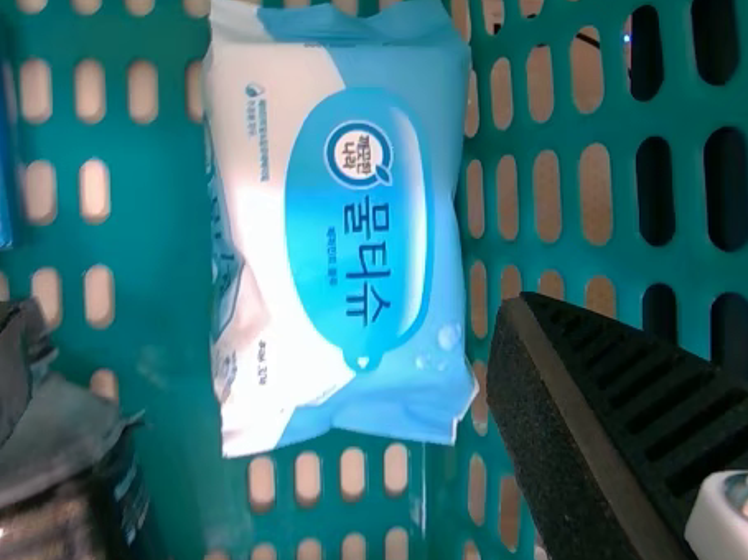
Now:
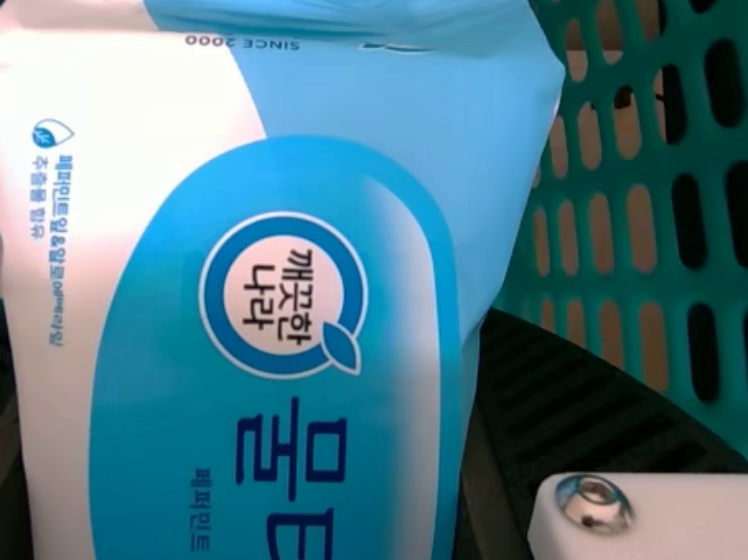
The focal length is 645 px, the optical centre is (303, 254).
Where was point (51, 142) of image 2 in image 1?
moved
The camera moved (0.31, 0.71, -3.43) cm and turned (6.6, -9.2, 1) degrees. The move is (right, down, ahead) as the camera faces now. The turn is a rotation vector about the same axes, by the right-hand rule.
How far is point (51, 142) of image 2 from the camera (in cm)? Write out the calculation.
Same point in image 1: it moved, so can't triangulate
Estimated depth ~ 7.9 cm
